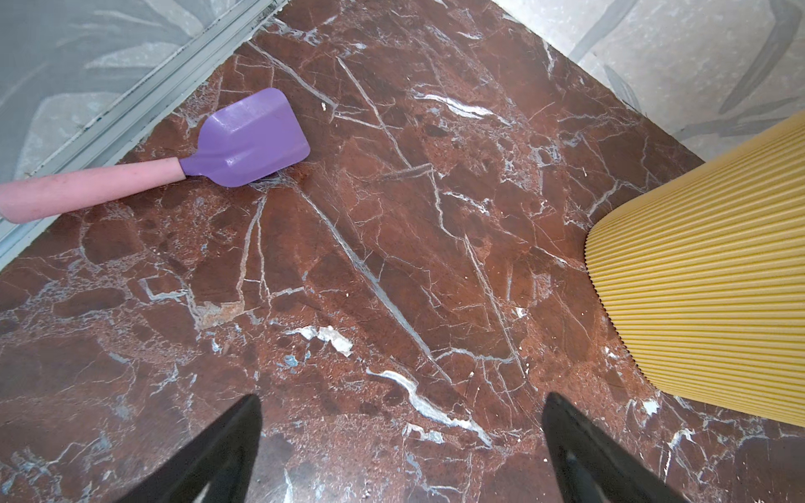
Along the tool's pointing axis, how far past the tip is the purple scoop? About 19.4 centimetres.
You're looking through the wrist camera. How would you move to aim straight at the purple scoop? Left by 12.3 centimetres / up by 5.7 centimetres.
